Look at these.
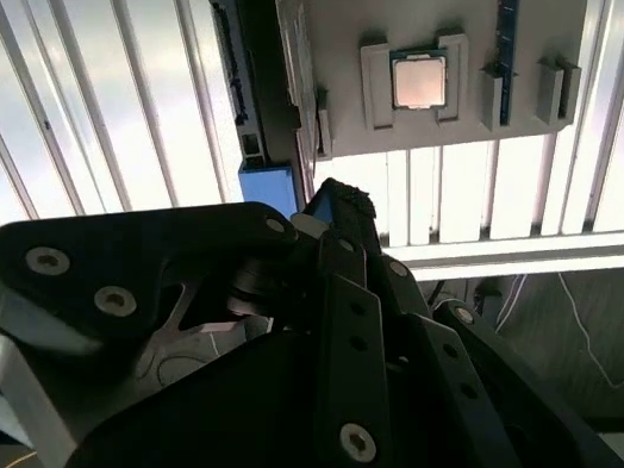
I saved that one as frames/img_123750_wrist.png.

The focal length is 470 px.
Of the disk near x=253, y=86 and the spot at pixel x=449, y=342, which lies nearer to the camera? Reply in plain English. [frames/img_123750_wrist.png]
the spot at pixel x=449, y=342
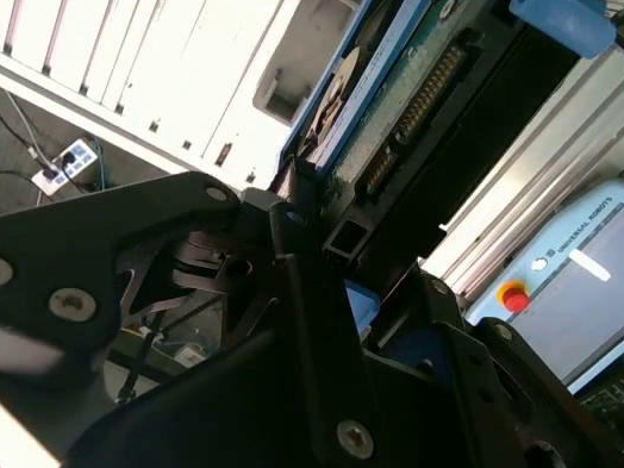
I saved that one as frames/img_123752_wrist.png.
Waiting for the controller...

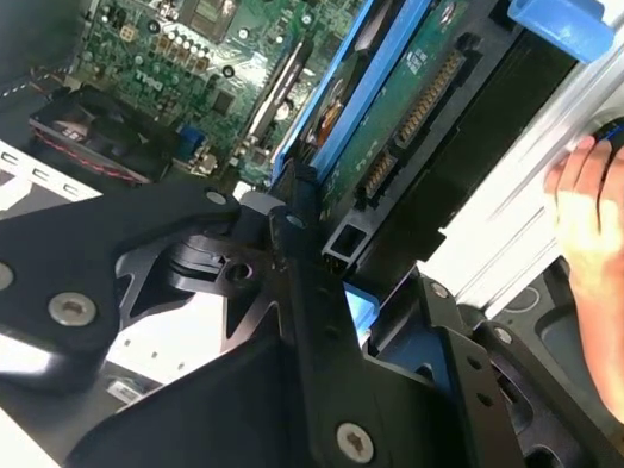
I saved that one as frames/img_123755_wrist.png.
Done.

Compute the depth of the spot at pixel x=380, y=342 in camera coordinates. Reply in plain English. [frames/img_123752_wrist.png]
Its depth is about 126 mm.
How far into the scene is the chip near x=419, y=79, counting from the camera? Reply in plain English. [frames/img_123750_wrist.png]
It's 298 mm away.
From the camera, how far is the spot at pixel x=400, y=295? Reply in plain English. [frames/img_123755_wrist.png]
127 mm or so.
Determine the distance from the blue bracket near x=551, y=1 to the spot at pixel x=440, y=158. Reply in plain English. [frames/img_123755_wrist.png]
That's roughly 36 mm.
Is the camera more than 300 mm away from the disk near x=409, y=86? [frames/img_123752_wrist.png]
Nope
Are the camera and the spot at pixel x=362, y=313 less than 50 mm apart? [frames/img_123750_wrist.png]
Nope
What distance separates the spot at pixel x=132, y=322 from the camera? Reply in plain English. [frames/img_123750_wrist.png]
The spot at pixel x=132, y=322 sits about 71 mm away.
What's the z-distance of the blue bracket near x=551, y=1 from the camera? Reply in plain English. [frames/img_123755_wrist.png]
Close to 86 mm.
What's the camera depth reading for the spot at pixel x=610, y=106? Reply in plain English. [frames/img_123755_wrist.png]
Roughly 452 mm from the viewpoint.
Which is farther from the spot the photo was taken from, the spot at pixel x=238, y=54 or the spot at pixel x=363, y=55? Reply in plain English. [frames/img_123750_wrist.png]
That would be the spot at pixel x=363, y=55.
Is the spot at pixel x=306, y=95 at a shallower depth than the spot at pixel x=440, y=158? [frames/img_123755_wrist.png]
Nope
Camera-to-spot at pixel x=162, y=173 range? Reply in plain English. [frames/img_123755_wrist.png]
That's 372 mm.
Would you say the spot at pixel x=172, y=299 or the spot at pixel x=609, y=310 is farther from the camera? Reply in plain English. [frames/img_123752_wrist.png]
I think the spot at pixel x=609, y=310.
